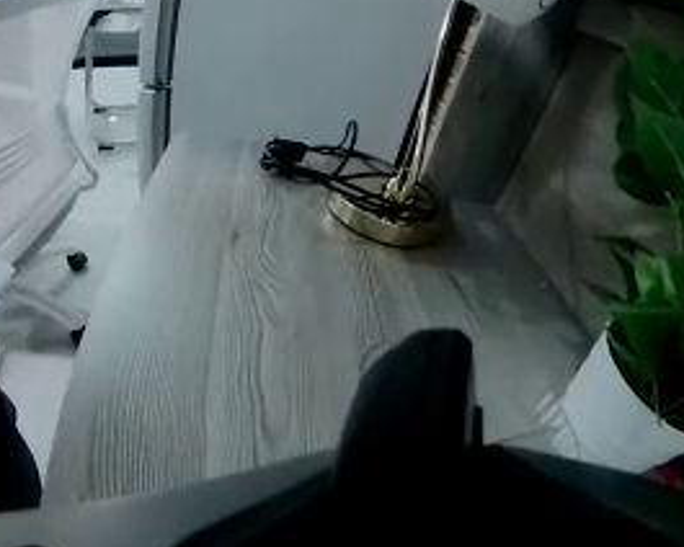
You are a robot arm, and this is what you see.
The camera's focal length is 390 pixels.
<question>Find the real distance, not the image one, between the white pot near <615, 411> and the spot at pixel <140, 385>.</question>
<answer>About 30.1 cm</answer>
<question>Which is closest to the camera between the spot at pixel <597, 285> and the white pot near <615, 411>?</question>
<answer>The white pot near <615, 411></answer>
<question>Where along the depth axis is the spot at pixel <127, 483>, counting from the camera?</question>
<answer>About 19.5 cm</answer>
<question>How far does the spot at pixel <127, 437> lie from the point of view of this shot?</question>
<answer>About 21.5 cm</answer>
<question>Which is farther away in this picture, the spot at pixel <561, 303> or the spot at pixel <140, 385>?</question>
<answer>The spot at pixel <561, 303></answer>
